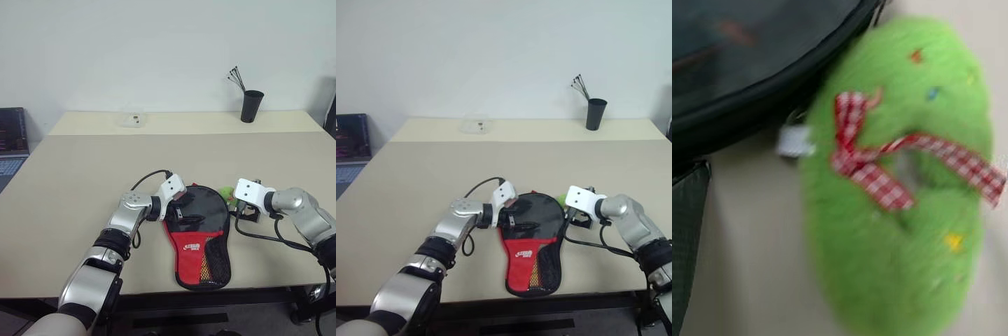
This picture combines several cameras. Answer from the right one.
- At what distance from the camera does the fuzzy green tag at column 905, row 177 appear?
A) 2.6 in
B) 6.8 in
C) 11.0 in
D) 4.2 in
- D
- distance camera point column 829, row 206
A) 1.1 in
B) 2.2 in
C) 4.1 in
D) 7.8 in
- C
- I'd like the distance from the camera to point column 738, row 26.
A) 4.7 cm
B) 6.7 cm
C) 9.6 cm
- C
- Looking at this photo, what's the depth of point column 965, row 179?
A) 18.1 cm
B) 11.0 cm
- B
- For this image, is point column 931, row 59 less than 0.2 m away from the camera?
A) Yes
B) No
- A
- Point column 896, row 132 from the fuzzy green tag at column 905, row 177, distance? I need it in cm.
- 1.1 cm
